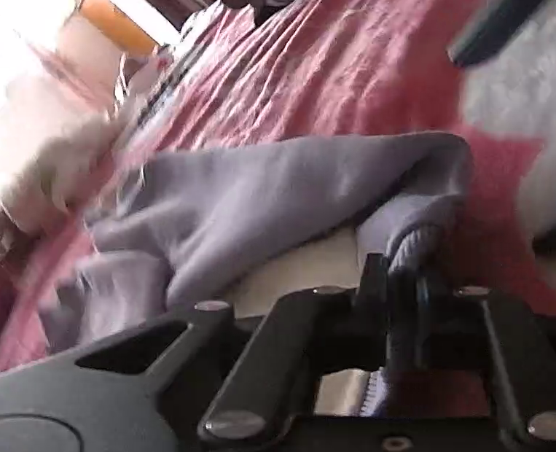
The z-distance from the camera to the point at (170, 80) is 80.8 cm.
The point at (34, 63) sits 329.8 cm from the camera.
The point at (52, 115) lies at roughly 340.5 cm from the camera.
The distance of the point at (52, 115) from the point at (200, 343) is about 371.9 cm.
The point at (47, 95) has a depth from the camera of 336.9 cm.
In this image, the depth of the point at (162, 149) is roughly 54.2 cm.
